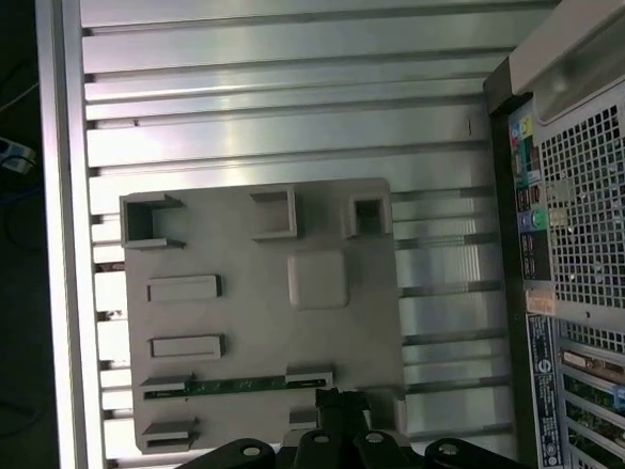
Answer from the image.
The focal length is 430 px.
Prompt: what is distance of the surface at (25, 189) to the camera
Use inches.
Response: 45.6 in

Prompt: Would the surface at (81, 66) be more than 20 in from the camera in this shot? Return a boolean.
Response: false

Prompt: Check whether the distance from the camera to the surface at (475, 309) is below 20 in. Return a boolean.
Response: true

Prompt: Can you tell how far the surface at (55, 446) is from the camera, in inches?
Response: 44.0 in

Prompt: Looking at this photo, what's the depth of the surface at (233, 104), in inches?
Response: 14.0 in

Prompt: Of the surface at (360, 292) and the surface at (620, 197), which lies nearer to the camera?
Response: the surface at (620, 197)

